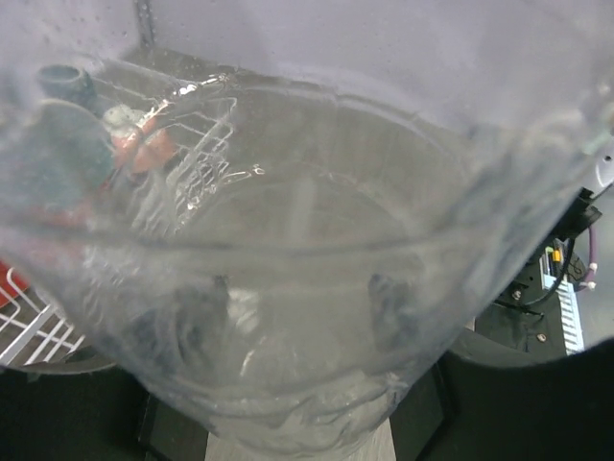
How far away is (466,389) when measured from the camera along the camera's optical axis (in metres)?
0.032

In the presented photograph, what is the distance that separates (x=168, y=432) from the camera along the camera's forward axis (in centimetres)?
3.0

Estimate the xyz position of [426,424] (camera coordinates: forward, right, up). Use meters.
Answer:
(0.030, 0.010, -0.016)

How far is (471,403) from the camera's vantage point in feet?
0.103

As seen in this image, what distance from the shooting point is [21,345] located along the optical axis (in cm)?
35.6

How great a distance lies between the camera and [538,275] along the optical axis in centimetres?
48.9

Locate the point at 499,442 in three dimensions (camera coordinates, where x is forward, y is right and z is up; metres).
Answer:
(0.030, 0.016, -0.017)

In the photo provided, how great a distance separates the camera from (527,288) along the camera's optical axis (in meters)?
0.474

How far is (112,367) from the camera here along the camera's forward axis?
3.3cm

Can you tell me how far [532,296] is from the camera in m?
0.468

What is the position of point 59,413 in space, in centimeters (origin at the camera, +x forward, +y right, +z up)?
(3.0, -2.0, -1.5)

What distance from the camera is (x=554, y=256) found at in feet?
1.680

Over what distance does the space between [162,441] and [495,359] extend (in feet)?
0.095
